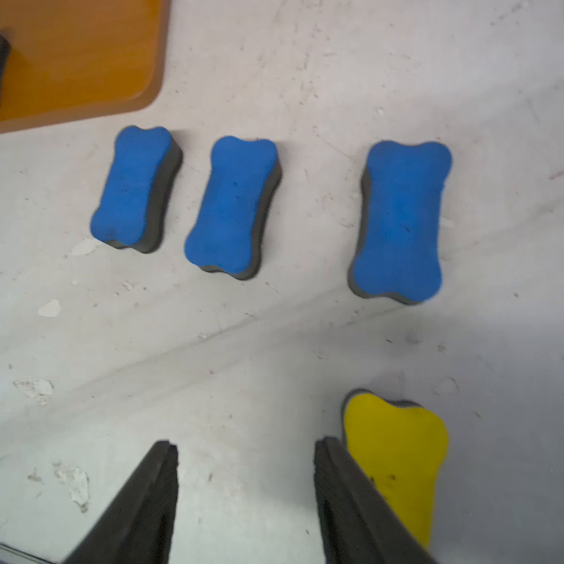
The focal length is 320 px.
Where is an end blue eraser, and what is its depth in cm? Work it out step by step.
Pixel: (127, 220)
Edges: (121, 248), (152, 129)
Size in pixels = sqrt((152 - 121)**2 + (248 - 129)**2) = 123 px
True size ~ 6.9 cm
Depth = focal length * true size / size in pixels = 320 * 6.9 / 123 = 18.0 cm
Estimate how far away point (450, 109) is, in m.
0.17
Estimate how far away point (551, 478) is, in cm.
12.7
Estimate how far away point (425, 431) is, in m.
0.12
